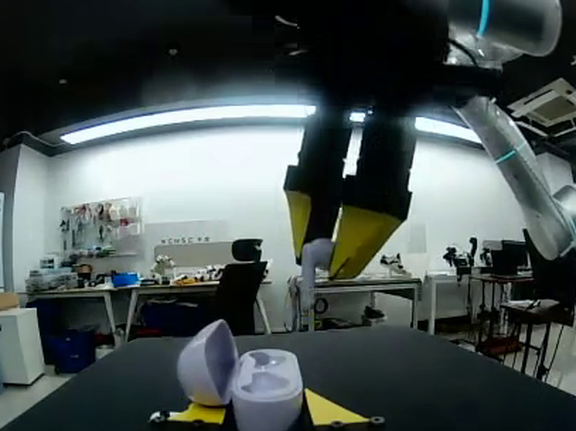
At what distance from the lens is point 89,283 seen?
264.9cm

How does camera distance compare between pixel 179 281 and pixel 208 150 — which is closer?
pixel 179 281

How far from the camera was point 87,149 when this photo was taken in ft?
10.38

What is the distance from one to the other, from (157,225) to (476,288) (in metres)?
3.87

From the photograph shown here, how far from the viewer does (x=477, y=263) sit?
3.11 meters

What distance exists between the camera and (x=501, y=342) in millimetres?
2118

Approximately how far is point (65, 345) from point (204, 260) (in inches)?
65.00

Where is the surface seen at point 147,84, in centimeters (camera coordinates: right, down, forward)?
(-154.7, -160.8, 295.3)

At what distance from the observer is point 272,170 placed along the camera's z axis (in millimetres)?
3302

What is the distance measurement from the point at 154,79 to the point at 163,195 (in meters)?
1.39

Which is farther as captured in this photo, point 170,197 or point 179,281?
point 170,197

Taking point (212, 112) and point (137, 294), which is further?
point (212, 112)

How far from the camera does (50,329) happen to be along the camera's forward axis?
2.19m

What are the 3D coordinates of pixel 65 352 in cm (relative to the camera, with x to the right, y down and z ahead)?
(-197.5, 109.6, 188.3)

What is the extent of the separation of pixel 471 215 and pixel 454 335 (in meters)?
1.56

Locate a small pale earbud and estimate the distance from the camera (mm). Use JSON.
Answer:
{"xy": [316, 260], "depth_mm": 138}

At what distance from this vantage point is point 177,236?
303.7 centimetres

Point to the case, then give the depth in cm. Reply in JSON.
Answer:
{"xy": [259, 399], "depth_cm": 8.4}

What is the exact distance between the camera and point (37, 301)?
2.21 meters
